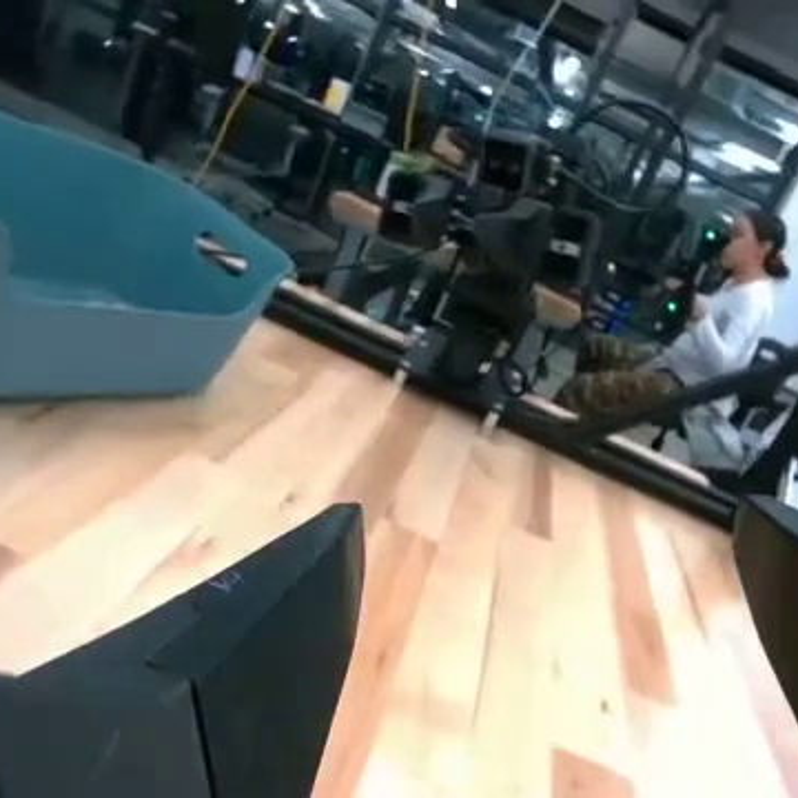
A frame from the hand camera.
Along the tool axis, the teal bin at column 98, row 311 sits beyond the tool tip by 12 in.
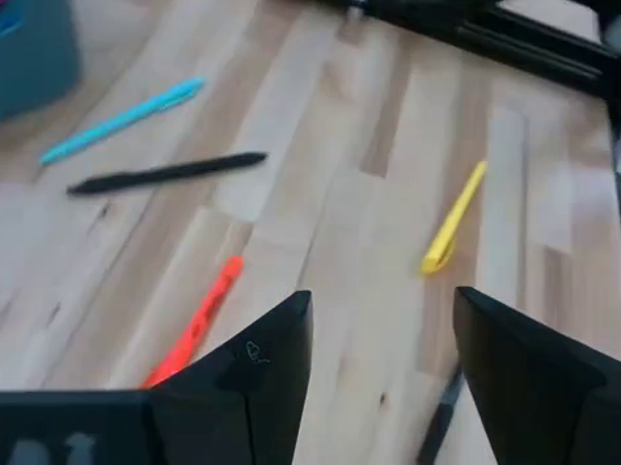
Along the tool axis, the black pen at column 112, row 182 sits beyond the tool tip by 8 in.
